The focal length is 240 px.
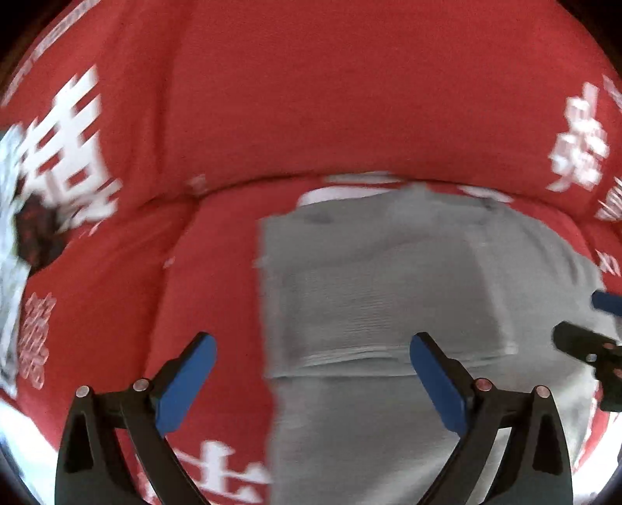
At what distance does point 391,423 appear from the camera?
0.144m

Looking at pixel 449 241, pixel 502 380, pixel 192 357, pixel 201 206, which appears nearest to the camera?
pixel 192 357

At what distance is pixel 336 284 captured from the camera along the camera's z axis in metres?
0.206

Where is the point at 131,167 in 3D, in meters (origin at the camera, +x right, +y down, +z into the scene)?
(-0.243, -0.129, 0.234)

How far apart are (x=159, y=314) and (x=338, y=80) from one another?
31.0 cm

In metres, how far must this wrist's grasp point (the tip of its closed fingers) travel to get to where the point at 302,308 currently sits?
0.062

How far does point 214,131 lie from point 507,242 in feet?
1.216

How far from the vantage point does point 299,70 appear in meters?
0.160

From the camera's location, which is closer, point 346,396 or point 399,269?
point 346,396

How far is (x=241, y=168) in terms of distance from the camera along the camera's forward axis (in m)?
0.264

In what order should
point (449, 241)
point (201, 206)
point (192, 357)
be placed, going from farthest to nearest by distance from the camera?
point (201, 206) → point (449, 241) → point (192, 357)

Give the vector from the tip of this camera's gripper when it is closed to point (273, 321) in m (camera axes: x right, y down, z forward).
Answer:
(-0.032, 0.014, 0.065)

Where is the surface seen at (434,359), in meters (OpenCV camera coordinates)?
(0.051, 0.040, 0.085)

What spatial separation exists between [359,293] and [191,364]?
148 millimetres

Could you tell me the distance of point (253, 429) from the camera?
158 millimetres

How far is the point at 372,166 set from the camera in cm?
25.8

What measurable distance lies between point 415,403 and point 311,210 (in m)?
0.214

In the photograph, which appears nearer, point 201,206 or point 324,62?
point 324,62

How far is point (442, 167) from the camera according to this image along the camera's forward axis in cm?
24.2

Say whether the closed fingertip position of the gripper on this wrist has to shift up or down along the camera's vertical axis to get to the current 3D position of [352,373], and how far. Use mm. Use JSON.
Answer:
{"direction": "down", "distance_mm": 48}

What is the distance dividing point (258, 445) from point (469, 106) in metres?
0.365

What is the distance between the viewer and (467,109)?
0.165 m

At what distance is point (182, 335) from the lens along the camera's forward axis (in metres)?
0.212

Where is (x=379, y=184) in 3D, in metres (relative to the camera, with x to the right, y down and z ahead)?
(0.088, -0.105, 0.297)

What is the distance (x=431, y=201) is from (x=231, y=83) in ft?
0.840

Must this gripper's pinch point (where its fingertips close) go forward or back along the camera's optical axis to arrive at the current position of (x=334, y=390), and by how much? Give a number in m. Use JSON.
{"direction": "forward", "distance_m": 0.031}

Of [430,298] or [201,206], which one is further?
[201,206]
